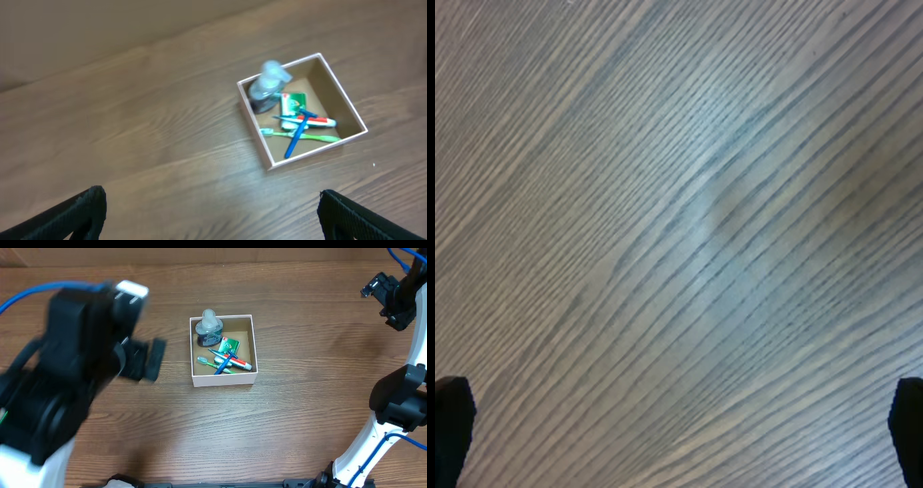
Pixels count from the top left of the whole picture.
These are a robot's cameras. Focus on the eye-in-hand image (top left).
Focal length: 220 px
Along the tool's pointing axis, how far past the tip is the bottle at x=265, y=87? 337 mm
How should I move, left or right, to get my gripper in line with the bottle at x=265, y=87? Right
